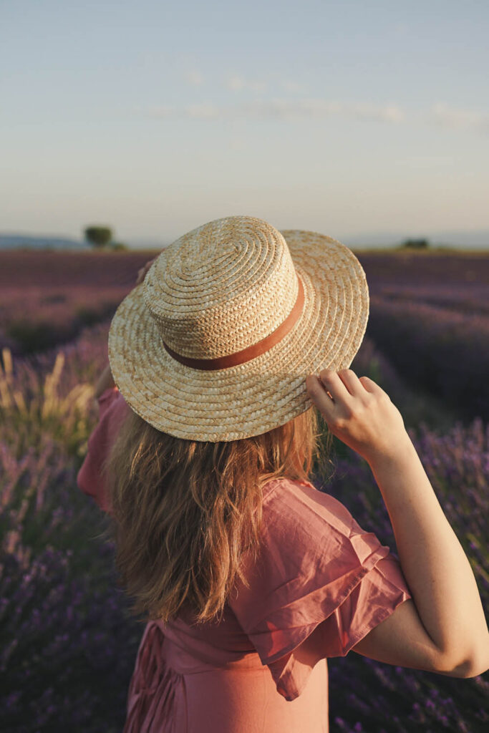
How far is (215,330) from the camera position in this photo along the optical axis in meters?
0.96

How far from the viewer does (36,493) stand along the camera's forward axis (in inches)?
109

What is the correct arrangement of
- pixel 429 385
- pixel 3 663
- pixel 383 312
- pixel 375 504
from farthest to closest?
pixel 383 312 → pixel 429 385 → pixel 375 504 → pixel 3 663

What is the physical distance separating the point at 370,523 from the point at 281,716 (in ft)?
3.87

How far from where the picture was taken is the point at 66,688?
2074mm

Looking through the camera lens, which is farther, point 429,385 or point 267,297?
point 429,385

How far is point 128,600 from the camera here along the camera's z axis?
8.36ft

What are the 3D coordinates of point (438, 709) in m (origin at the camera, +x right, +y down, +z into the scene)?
(0.58, 1.03, 1.58)

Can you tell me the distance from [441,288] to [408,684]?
11.4 m

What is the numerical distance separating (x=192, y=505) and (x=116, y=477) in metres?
0.24

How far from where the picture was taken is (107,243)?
163 feet

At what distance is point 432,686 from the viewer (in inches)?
64.6

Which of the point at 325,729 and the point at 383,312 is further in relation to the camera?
the point at 383,312

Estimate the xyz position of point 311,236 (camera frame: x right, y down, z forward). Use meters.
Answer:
(0.17, -0.33, 1.34)

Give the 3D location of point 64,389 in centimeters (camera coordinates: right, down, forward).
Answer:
(-143, 19, 422)

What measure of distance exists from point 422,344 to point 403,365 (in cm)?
54

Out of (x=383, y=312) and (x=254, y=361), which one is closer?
(x=254, y=361)

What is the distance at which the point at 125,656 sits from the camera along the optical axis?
2367 mm

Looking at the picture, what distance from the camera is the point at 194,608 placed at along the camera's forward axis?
101 centimetres

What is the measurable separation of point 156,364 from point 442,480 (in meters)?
1.64

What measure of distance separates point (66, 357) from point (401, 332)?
4.30 meters

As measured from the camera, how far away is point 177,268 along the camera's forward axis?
1078 millimetres

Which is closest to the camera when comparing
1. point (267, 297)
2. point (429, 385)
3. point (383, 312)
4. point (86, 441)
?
point (267, 297)
